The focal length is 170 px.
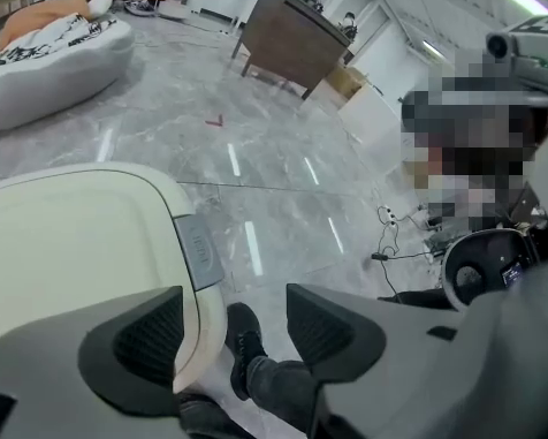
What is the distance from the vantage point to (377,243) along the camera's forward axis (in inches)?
47.34

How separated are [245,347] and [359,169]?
1.657 meters

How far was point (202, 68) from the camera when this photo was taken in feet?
2.899

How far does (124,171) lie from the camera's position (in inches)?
4.31

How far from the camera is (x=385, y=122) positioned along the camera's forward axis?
1.727 m

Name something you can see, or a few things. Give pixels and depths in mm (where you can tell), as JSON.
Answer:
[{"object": "white round bed", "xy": [46, 63]}, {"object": "wooden desk", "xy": [294, 22]}, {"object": "black shoe", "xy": [245, 345], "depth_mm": 415}]

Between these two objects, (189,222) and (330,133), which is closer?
(189,222)

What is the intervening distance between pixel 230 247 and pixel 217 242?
0.166 feet

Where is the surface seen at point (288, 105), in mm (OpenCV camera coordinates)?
(160, -964, 1316)

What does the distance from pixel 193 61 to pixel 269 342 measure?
170.3 centimetres

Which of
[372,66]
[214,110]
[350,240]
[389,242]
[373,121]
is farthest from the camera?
[372,66]

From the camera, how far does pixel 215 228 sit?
560 mm

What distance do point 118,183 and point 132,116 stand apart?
0.720 meters

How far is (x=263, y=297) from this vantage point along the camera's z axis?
1.886ft

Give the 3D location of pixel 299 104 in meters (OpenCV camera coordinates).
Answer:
(0.291, -1.086, 1.472)

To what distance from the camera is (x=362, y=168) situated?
1626 mm

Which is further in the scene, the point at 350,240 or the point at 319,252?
the point at 350,240

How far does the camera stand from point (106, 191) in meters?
0.090
